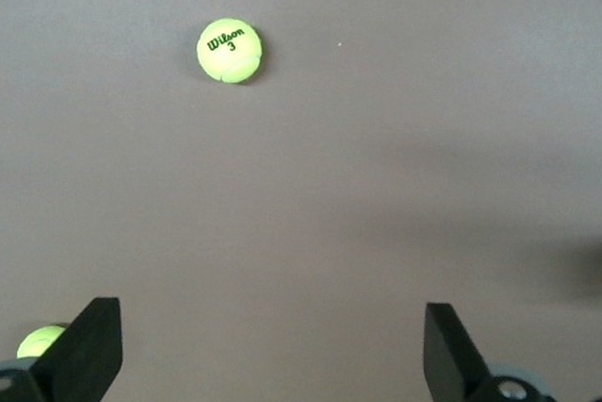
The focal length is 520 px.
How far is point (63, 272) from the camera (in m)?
0.624
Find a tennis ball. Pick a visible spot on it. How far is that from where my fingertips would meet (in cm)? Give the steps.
Where the fingertips would meet: pixel (273, 331), depth ≈ 16.4 cm
Tennis ball: pixel (229, 49), depth ≈ 53.6 cm
Ahead = object depth - fingertip depth = 53.6 - 16.4 = 37.2 cm
Right of the fingertips ≈ -6.9 cm
Down from the fingertips ≈ -15.2 cm
Straight-line distance = sqrt(ahead^2 + right^2 + down^2) = sqrt(37.2^2 + (-6.9)^2 + (-15.2)^2) = 40.8 cm
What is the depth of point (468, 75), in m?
0.596
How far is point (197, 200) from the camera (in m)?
0.613
